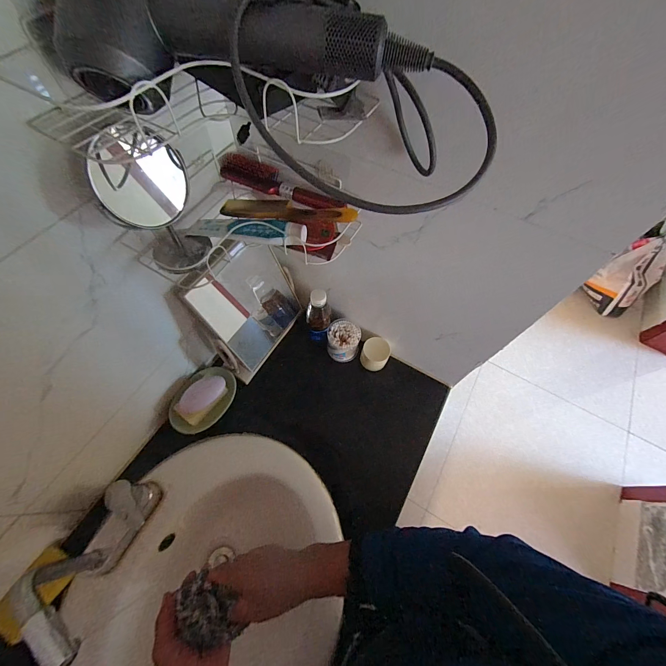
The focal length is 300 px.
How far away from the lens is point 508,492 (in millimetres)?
1335

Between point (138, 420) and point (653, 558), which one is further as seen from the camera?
point (653, 558)

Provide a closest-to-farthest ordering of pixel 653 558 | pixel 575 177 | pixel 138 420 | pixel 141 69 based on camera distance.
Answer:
pixel 141 69
pixel 575 177
pixel 138 420
pixel 653 558

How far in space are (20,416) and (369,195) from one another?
530 millimetres

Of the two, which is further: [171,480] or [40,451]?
[171,480]

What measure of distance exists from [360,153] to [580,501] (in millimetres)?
1685

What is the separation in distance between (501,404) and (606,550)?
0.640 m

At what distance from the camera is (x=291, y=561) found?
1.287 ft

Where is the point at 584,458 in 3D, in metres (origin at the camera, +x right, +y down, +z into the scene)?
(1.168, 0.579, 1.404)

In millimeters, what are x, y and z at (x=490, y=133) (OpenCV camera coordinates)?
(121, -153, 232)

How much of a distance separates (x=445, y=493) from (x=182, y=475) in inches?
43.90

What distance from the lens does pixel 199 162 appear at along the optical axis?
425mm

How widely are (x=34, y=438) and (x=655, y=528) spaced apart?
6.164ft

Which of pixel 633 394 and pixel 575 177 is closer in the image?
pixel 575 177

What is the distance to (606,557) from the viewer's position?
118.8 cm

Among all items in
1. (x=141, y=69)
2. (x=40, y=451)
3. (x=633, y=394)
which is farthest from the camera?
(x=633, y=394)

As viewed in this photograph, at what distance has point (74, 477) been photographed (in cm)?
51.0

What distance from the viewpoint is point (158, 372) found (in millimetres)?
569

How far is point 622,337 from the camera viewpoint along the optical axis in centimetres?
171.3

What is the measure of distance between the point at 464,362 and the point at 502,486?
1076 millimetres

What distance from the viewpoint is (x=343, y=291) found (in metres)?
0.680

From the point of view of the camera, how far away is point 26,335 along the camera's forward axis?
0.350m

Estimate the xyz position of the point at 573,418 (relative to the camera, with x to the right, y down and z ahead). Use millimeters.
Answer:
(1187, 421, 1495)
